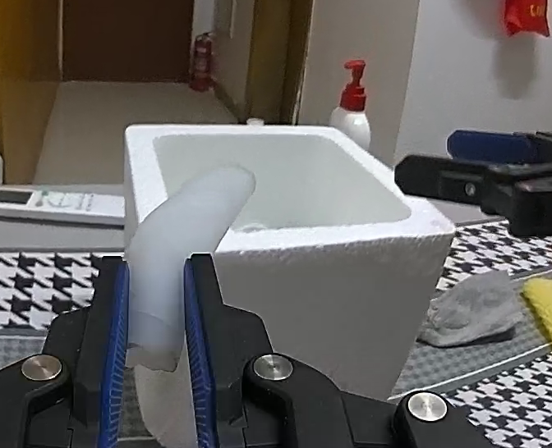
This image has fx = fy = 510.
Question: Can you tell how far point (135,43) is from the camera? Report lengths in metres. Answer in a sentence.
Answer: Point (135,43) is at a depth of 3.69 meters.

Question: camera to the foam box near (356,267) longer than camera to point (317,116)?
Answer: No.

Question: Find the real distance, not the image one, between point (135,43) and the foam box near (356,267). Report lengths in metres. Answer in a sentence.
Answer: The distance of point (135,43) from the foam box near (356,267) is about 3.88 meters.

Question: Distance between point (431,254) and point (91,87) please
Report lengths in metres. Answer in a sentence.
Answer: Measured point to point, point (431,254) and point (91,87) are 3.77 meters apart.

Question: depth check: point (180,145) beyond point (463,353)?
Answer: No.

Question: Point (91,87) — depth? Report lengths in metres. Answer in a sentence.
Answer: The camera's distance to point (91,87) comes out to 3.58 meters.

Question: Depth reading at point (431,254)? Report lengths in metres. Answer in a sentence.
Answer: Point (431,254) appears at a camera distance of 0.28 meters.

